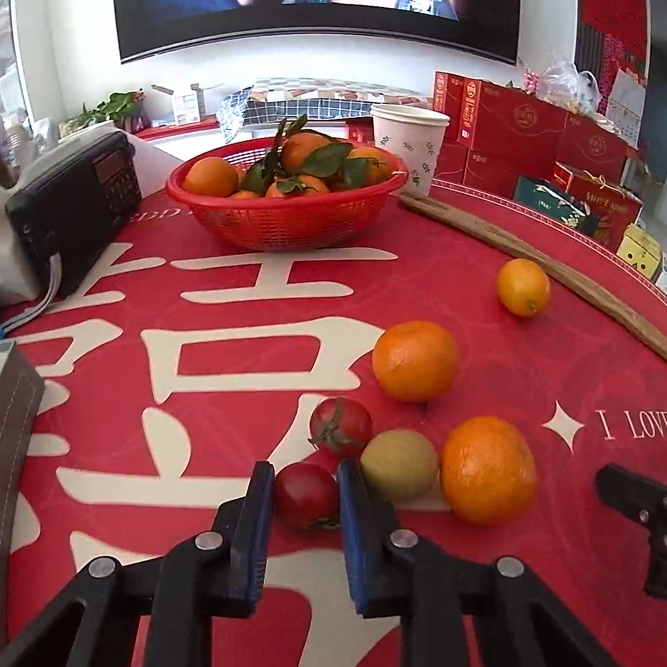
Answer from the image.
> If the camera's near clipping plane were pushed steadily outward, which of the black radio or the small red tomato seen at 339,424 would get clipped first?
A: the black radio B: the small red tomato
B: the small red tomato
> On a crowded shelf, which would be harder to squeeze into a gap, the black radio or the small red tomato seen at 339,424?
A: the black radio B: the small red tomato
A: the black radio
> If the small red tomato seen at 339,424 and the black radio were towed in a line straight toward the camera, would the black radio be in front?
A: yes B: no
B: no
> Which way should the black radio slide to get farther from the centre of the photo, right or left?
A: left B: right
A: left
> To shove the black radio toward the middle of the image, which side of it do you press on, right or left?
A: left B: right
A: left
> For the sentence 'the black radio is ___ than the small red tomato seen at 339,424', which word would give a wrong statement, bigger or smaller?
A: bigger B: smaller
B: smaller
